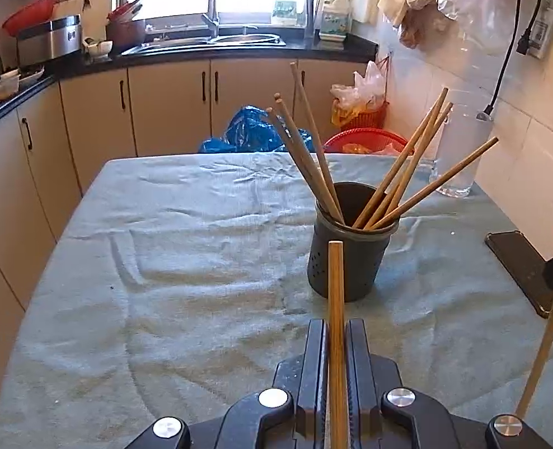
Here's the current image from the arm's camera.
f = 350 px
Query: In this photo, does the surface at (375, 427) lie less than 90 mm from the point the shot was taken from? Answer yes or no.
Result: yes
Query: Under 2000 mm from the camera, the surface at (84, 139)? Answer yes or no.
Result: yes
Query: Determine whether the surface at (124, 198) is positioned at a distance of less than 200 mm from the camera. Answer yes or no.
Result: no
